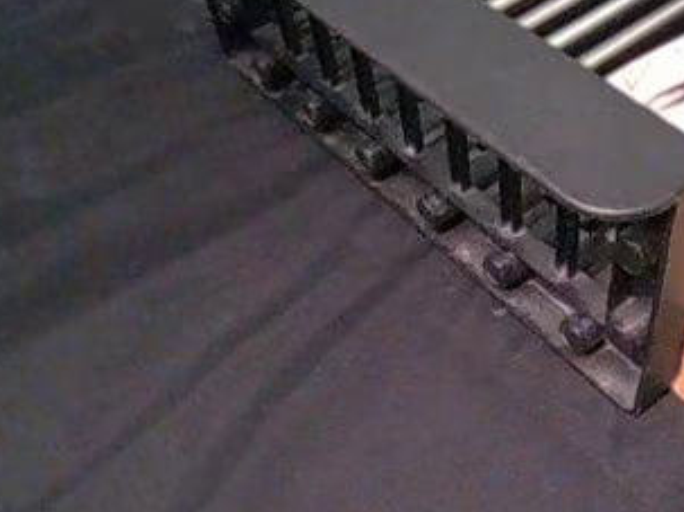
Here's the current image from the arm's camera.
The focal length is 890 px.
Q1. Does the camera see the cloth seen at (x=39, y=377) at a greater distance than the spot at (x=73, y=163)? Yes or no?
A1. No.

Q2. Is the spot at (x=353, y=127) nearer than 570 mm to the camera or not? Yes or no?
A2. Yes.

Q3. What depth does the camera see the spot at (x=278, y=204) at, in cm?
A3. 30 cm.

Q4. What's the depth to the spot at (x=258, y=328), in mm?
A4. 270 mm.

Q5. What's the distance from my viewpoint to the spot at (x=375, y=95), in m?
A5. 0.29 m.

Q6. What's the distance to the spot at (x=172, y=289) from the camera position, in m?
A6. 0.29 m.

